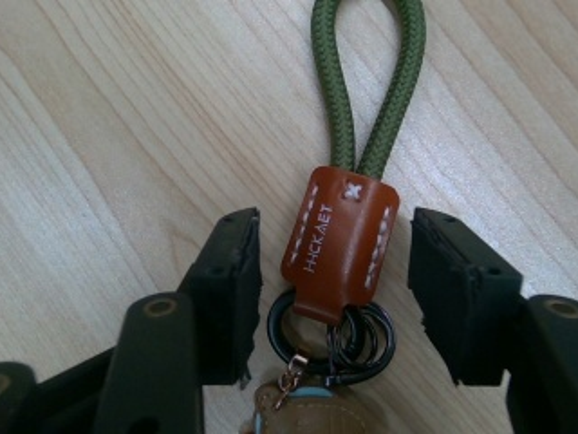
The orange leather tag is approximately 2.4 centimetres in width.
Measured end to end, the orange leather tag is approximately 3.9 centimetres.
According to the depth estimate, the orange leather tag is 10.2 centimetres from the camera.
